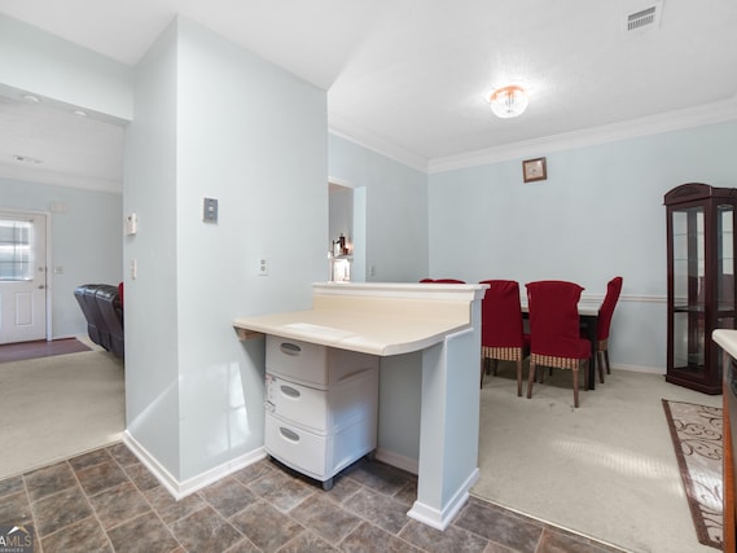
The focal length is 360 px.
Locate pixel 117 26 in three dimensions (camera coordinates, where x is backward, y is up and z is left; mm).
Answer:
(-1801, 1265, 1273)

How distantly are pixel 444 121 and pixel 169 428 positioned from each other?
11.1 ft

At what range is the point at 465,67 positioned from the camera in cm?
257

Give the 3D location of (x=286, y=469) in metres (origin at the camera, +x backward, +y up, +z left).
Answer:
(-1.89, -1.02, 0.43)

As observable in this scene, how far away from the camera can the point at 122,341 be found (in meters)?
3.42

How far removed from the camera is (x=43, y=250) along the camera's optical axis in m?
5.08

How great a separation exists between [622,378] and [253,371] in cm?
338

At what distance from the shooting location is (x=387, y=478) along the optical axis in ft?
5.94

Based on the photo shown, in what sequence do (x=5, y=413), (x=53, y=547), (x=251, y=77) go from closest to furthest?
1. (x=53, y=547)
2. (x=251, y=77)
3. (x=5, y=413)

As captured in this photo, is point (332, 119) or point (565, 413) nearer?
point (565, 413)

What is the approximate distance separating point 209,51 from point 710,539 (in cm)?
307

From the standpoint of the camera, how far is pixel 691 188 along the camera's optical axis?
3.10 metres

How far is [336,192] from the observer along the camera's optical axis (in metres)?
5.02

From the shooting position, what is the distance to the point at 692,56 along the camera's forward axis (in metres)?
2.48

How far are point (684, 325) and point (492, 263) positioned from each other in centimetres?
188

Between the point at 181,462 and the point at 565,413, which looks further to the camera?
the point at 565,413

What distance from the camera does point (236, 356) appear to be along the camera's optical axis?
1.93 meters

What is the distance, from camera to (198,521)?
4.89ft

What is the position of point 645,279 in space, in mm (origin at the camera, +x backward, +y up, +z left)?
(-3597, -27, -2763)

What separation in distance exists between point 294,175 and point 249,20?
0.81 m

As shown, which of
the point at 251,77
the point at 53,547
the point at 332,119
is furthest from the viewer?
the point at 332,119

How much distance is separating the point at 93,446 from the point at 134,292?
94 cm
